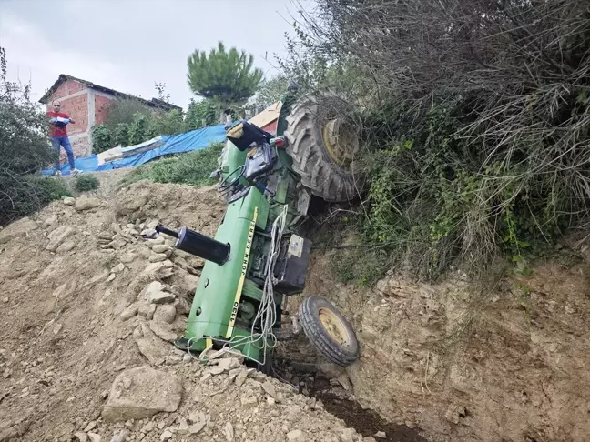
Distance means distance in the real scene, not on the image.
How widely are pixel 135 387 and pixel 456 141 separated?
3073 mm

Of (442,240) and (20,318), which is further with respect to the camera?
(20,318)

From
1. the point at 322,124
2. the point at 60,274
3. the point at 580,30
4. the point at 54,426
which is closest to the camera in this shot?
the point at 580,30

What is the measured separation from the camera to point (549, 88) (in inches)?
102

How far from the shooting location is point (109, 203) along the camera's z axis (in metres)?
6.46

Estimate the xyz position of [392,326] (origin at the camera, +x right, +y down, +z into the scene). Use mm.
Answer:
(829, 891, 3590)

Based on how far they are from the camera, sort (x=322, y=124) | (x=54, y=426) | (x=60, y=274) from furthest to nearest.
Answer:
(x=60, y=274) > (x=322, y=124) > (x=54, y=426)

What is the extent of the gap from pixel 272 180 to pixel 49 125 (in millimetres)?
6004

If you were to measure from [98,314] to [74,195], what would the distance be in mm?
4018

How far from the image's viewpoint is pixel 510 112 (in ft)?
9.72

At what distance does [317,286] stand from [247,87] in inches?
621

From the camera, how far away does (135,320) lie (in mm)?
3783

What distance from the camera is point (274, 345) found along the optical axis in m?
3.70

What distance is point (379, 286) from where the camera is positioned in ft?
12.4

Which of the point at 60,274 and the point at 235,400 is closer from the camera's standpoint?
the point at 235,400

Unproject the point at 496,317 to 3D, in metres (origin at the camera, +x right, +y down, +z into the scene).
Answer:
(1.46, 0.70, 3.07)

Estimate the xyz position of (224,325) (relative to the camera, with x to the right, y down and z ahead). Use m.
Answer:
(-0.58, 0.86, 3.49)

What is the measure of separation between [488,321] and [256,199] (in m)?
2.20

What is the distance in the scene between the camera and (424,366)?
3.39 metres

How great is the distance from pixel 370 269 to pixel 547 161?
1.78 meters

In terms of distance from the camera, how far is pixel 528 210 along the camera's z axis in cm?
290

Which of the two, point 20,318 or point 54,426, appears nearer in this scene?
point 54,426

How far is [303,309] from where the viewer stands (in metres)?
3.49
